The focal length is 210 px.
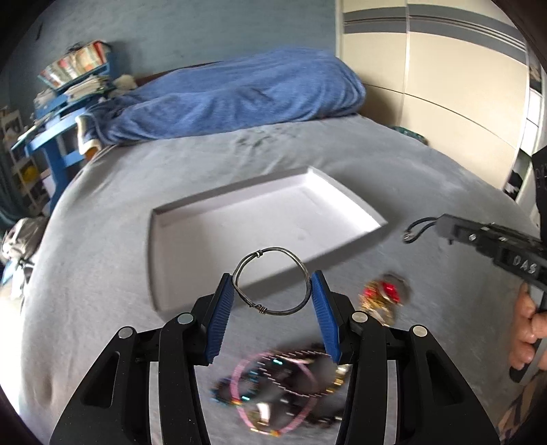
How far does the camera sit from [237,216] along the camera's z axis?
12.74 inches

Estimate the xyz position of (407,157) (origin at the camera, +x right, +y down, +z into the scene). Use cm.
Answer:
(41.6, -21.3, 53.2)

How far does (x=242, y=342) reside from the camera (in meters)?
0.179

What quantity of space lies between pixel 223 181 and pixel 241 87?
64.5 centimetres

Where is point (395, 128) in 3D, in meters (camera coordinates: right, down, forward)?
(0.810, -0.645, 1.119)

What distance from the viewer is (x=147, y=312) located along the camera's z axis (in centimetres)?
19.8

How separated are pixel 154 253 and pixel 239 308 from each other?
0.132 m

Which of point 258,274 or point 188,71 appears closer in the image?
point 258,274

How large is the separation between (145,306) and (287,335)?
166 mm

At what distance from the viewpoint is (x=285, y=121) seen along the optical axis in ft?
2.742

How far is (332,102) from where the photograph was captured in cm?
80.5

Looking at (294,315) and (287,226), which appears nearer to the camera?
(294,315)

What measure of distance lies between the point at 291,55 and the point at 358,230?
1104mm

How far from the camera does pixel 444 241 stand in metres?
0.266

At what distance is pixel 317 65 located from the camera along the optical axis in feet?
2.586

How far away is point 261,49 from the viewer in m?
1.241

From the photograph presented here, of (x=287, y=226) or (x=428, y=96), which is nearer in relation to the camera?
(x=287, y=226)

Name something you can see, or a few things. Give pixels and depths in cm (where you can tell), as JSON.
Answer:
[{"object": "blue blanket", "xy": [232, 92], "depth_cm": 76.5}, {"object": "dark wire bangle", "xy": [271, 280]}, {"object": "cord", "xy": [419, 229]}]
